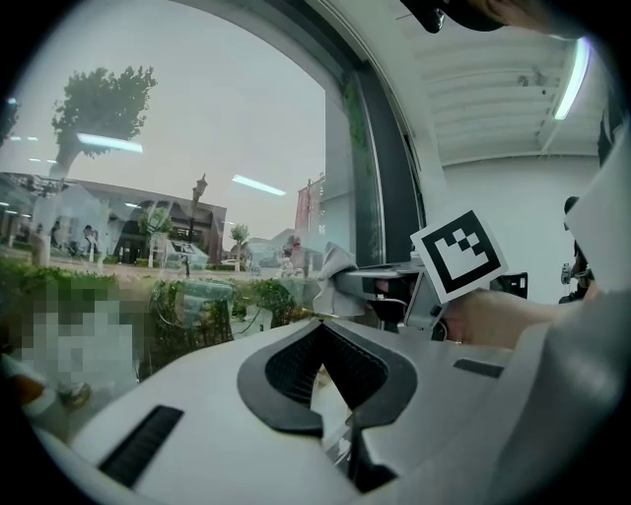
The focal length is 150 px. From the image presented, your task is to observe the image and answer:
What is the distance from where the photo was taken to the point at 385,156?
517 mm

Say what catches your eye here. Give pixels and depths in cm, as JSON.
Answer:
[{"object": "cloth", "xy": [332, 269], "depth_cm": 18.2}]

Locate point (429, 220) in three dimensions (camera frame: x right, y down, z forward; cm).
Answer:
(103.9, -27.3, 117.1)

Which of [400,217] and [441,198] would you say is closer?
[400,217]

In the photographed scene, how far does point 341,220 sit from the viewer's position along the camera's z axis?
1.961ft

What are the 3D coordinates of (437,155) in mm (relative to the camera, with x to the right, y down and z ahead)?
(1205, -949, 1094)

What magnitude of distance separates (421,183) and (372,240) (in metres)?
1.216

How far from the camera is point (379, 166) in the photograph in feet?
1.738

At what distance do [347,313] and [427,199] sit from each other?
4.982ft

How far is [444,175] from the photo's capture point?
1.073m

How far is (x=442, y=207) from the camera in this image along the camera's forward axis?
1.102 m

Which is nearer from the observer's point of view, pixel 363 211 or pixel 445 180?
pixel 363 211

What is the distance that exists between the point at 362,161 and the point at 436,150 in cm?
130.7

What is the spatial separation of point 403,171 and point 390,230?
235 mm

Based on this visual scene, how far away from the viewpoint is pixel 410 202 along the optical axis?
457 mm

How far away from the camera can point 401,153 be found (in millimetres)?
479

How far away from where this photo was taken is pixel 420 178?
1.202 metres
